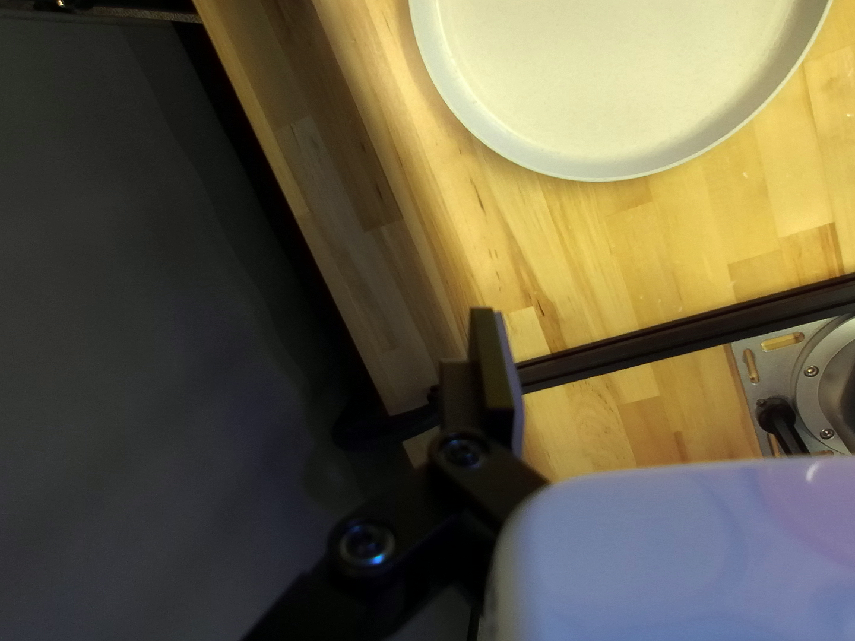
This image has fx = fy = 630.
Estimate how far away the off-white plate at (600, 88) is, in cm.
39.9
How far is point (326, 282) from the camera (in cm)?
52.0
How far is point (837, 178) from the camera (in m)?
0.41
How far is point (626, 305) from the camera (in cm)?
47.6
